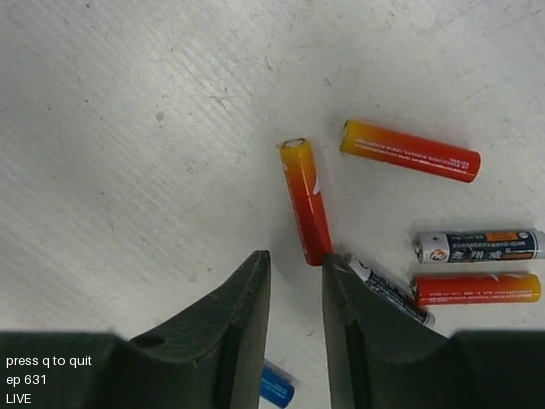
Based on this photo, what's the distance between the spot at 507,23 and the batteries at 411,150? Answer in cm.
My estimate is 4.5 cm.
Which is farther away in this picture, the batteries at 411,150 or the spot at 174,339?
The batteries at 411,150 is deeper.
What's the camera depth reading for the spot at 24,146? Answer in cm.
15.3 cm.
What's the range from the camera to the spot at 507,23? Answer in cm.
Its depth is about 12.1 cm.
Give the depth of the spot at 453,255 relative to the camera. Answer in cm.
Close to 14.3 cm.
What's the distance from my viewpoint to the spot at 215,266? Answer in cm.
16.5 cm, roughly.
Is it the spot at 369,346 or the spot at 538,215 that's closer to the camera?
Pretty sure it's the spot at 369,346.
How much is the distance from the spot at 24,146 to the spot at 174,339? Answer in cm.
The distance is about 11.1 cm.
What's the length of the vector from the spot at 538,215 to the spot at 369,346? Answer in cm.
My estimate is 10.9 cm.
